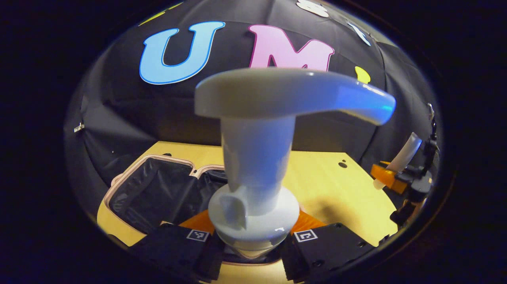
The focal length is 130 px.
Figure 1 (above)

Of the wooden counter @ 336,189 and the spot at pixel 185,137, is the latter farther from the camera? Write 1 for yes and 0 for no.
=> 1
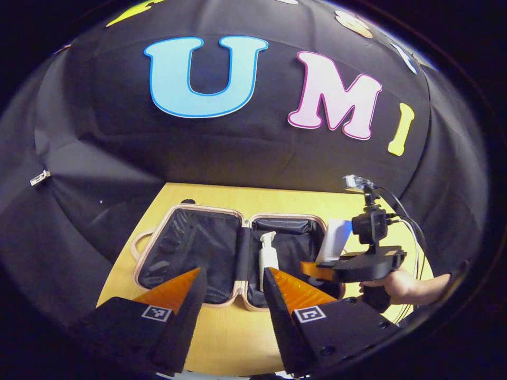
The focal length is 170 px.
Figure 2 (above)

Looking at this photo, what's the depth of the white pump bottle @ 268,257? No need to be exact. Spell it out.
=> Thirty-nine centimetres
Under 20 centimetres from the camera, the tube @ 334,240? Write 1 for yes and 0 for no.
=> 0
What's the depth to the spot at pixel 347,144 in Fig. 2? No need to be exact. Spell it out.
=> Fifty-six centimetres
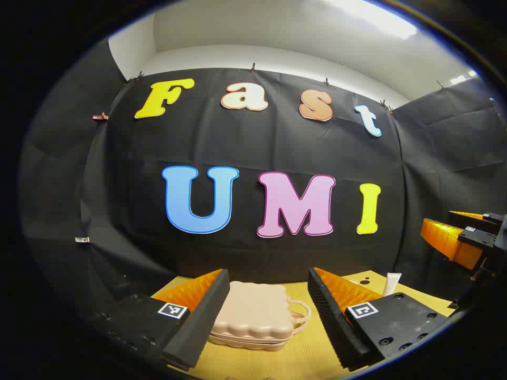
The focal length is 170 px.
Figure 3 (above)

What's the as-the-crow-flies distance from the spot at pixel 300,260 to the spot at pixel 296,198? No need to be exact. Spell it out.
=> Thirty-five centimetres
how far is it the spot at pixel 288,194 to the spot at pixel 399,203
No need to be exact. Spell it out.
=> Eighty-one centimetres
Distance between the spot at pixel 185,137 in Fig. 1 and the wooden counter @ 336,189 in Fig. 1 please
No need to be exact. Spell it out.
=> Seventy-two centimetres
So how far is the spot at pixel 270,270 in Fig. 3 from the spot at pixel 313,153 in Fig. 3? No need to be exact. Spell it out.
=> Sixty-nine centimetres
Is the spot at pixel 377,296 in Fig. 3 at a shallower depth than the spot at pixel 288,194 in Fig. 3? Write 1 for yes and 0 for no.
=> 1
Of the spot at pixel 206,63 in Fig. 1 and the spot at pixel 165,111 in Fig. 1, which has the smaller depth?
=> The spot at pixel 206,63 in Fig. 1
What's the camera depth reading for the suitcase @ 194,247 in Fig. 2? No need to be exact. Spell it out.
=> Thirty-eight centimetres
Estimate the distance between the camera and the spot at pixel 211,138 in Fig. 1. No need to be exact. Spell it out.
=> Fifty-five centimetres
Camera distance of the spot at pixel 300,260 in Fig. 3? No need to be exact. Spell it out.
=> Seventy-five centimetres
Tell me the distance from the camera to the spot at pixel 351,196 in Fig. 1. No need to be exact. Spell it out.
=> Thirty-nine centimetres
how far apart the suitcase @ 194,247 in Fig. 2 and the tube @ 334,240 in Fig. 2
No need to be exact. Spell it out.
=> Thirty-two centimetres
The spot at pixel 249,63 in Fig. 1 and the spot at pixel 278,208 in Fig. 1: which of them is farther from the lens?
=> The spot at pixel 249,63 in Fig. 1
